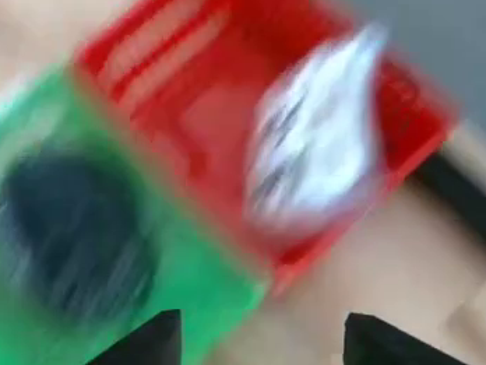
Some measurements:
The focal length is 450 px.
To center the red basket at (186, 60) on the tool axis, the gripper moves 3.1 cm to the left and 6.6 cm up.
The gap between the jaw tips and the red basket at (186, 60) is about 20.6 cm.
